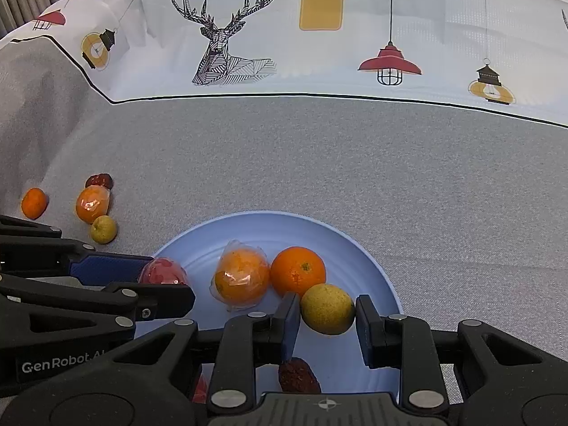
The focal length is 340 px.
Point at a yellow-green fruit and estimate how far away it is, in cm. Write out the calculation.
Location: (326, 307)
Edges: (327, 284), (327, 335)
Apparent span = 335 − 284 = 51 px
Actual span ≈ 2.2 cm
Depth = focal length × actual span ÷ apparent span = 340 × 2.2 ÷ 51 = 14.7 cm
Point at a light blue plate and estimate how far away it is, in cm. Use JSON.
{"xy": [259, 220], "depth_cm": 25.0}
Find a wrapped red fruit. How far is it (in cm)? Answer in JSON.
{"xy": [163, 272], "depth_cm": 16.7}
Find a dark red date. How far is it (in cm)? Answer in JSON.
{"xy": [299, 376], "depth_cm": 18.3}
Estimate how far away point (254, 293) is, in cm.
21.3
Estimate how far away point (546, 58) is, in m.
0.371
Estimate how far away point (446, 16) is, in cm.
38.1
